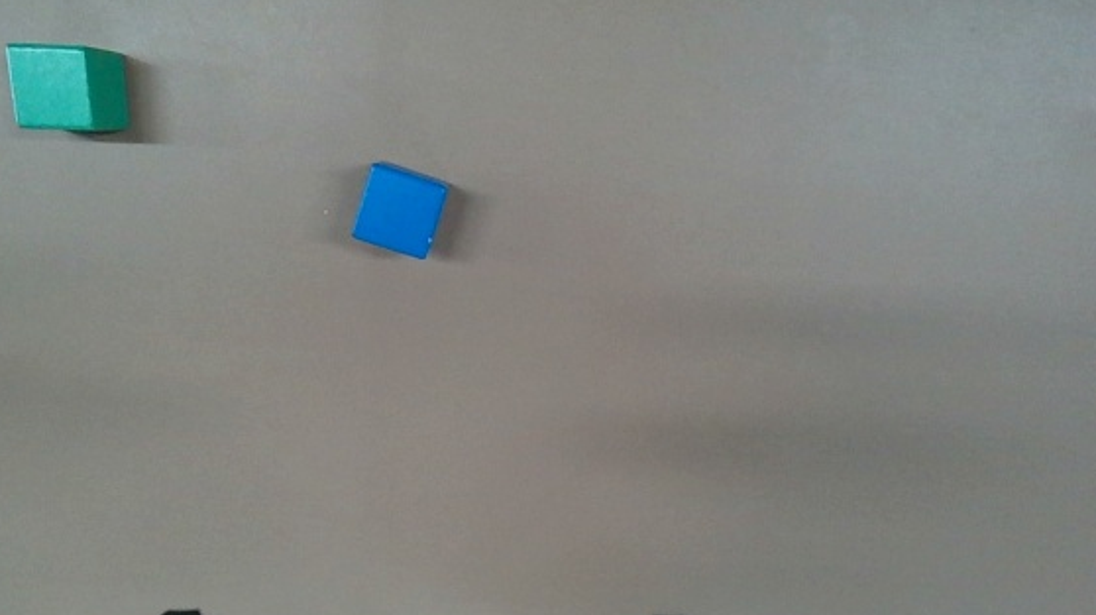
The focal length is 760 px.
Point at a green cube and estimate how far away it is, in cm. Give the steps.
Pixel: (63, 87)
Edges: (67, 46), (67, 128)
Size in pixels = 128 - 46 = 82 px
True size ≈ 4.8 cm
Distance from the camera = focal length * true size / size in pixels = 760 * 4.8 / 82 = 44.5 cm
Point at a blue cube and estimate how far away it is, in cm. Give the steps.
Pixel: (399, 207)
Edges: (362, 198), (437, 221)
Size in pixels = sqrt((437 - 362)^2 + (221 - 198)^2) = 78 px
True size ≈ 5.0 cm
Distance from the camera = focal length * true size / size in pixels = 760 * 5.0 / 78 = 48.7 cm
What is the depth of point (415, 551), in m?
0.604
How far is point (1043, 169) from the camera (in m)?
0.514
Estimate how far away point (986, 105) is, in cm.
50.3
